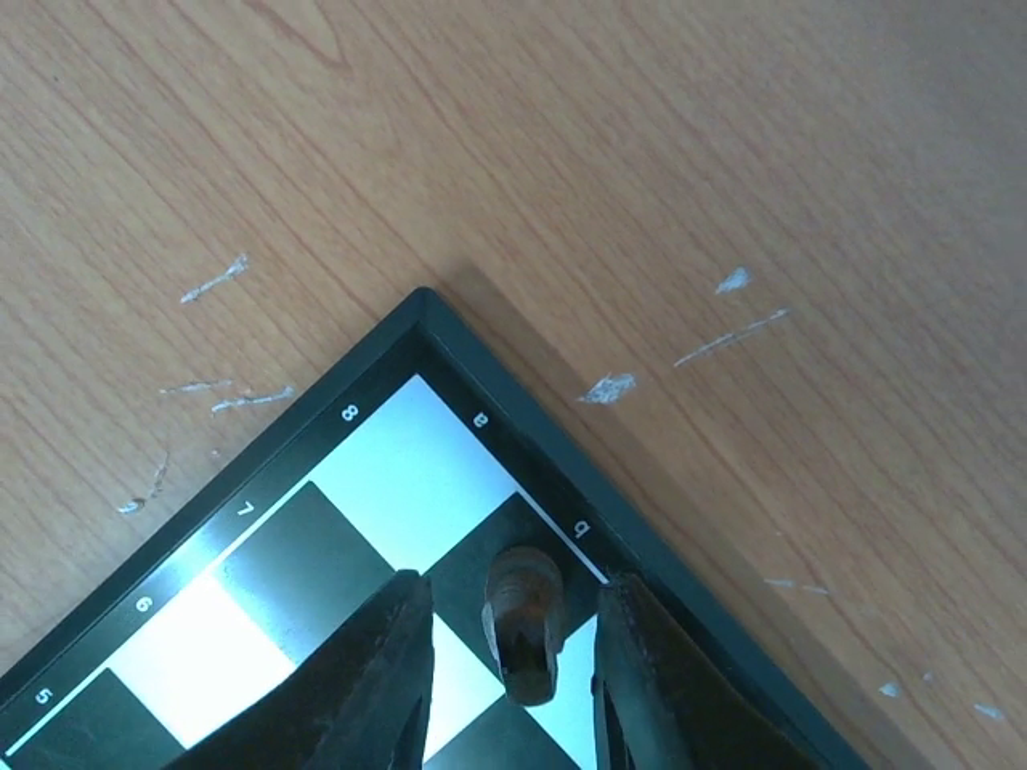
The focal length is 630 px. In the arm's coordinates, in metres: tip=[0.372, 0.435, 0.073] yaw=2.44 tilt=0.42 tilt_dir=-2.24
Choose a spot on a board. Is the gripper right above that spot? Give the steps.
Board: pixel (401, 482)
Going straight down, the gripper lands at: (525, 537)
Offset right in the picture: about -0.027 m
Offset up in the picture: about 0.011 m
Picture right, in the arm's axes = (cos(yaw), sin(yaw)) = (cos(2.44), sin(2.44)) = (-0.764, 0.645)
Picture up, in the arm's axes = (-sin(yaw), cos(yaw)) = (-0.645, -0.764)
Move = offset right * picture right + offset up * picture up = -0.027 * (-0.764, 0.645) + 0.011 * (-0.645, -0.764) = (0.014, -0.026) m
Goal = tip + move = (0.372, 0.435) + (0.014, -0.026) = (0.386, 0.409) m
Distance to move = sqrt(0.014^2 + (-0.026)^2) = 0.030 m
Lined up (within 0.02 m)? 0.030 >= 0.02, so no
